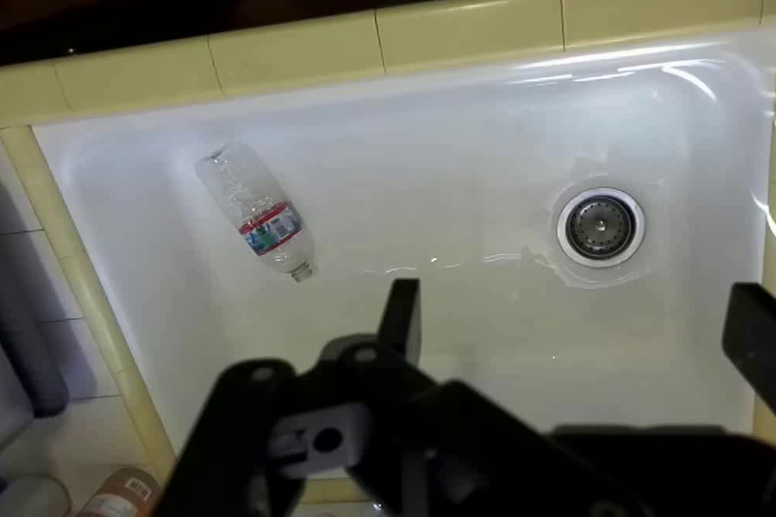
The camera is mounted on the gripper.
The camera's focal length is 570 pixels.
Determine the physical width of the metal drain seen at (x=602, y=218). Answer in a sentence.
The true width of the metal drain seen at (x=602, y=218) is 4.2 in.
